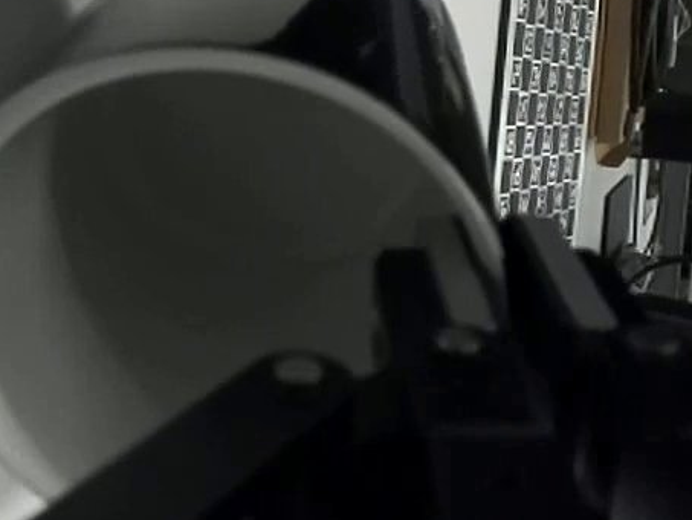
**Question:** How far is the point at (346, 266) from where the picture was taken (m)? Format: JSON
**Answer:** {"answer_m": 0.24}

**Question:** Next, the distance between the point at (662, 143) and the point at (355, 257). [m] Format: JSON
**Answer:** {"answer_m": 0.97}

**Question:** Please report the distance between the lens and the point at (240, 266). [m] Format: JSON
**Answer:** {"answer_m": 0.24}

